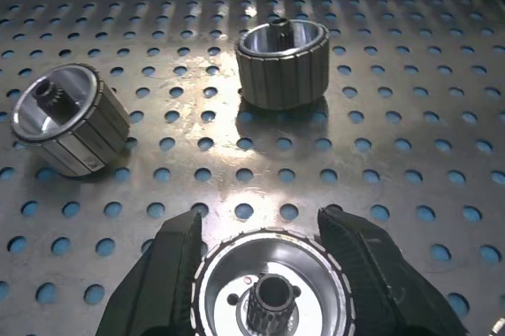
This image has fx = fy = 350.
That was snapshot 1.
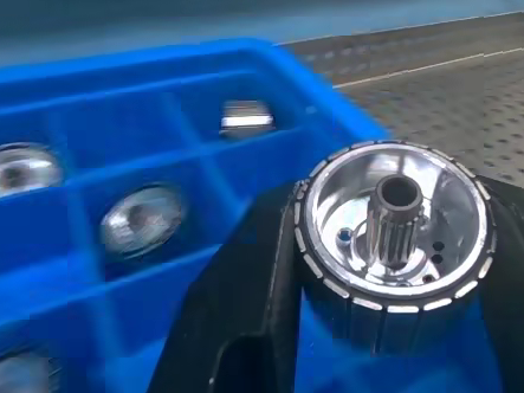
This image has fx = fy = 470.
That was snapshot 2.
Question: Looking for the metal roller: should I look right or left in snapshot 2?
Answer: Right.

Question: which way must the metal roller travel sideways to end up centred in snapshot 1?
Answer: Right.

